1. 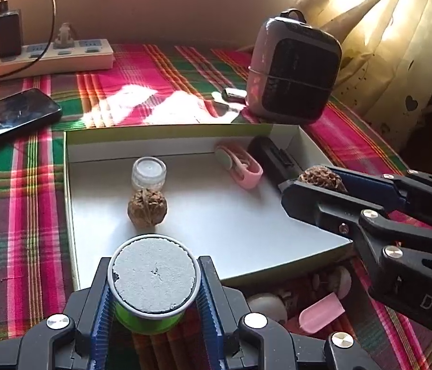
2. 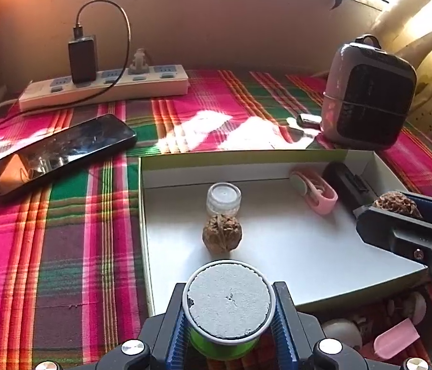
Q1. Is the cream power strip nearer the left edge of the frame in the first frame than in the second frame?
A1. yes

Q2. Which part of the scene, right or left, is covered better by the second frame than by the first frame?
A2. left

